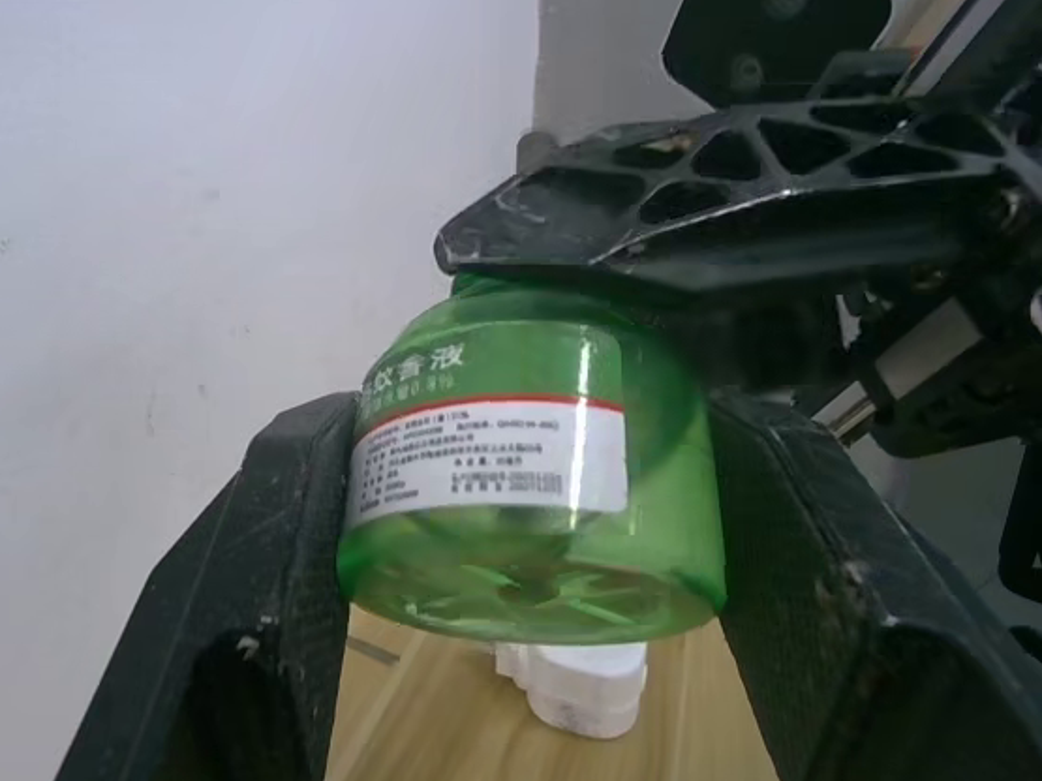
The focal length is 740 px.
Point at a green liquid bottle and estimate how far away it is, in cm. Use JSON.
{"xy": [532, 494], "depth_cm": 6.7}
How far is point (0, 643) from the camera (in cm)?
22.6
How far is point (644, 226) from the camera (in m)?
0.081
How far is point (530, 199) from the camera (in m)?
0.089
